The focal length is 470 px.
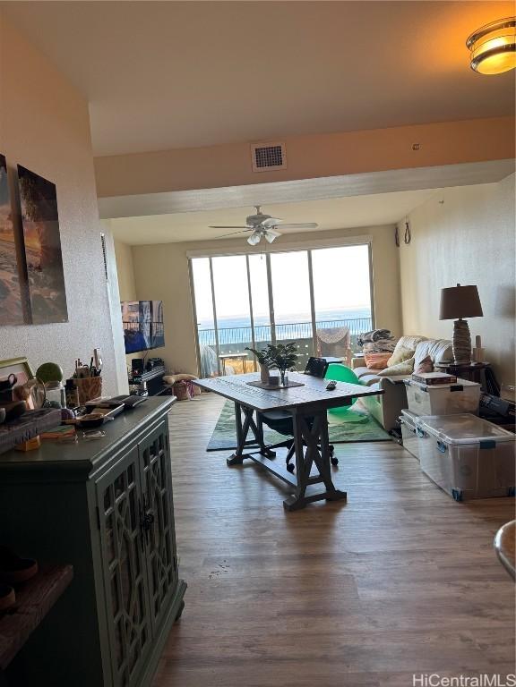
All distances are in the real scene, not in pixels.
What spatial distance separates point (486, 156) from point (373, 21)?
179 centimetres

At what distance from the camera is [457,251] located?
17.7 ft

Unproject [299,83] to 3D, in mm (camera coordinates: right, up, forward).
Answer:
(244, 1522, 2736)

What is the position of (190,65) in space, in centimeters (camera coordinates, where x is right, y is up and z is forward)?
(-35, 145, 244)

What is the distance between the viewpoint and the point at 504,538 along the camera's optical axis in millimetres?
1118

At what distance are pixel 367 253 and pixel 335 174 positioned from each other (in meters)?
5.23

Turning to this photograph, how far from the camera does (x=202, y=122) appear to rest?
314 centimetres

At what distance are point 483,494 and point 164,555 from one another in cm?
228

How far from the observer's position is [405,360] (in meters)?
6.09

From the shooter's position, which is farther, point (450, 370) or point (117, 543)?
point (450, 370)

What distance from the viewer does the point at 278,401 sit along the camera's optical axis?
3.45 meters

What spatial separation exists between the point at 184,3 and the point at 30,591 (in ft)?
7.20

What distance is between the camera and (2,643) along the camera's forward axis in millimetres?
931

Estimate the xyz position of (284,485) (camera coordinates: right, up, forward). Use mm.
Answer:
(212, -1138, 3750)

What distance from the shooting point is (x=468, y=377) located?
444cm

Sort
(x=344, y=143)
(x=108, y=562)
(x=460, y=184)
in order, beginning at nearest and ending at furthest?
(x=108, y=562)
(x=344, y=143)
(x=460, y=184)

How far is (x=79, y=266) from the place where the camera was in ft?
7.86

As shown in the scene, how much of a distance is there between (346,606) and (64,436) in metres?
1.52

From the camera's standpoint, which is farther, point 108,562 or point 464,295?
point 464,295

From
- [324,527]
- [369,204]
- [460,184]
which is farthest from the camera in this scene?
[369,204]

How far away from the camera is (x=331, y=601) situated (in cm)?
217

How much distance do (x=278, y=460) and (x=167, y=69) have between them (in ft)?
10.6

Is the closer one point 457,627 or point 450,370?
point 457,627
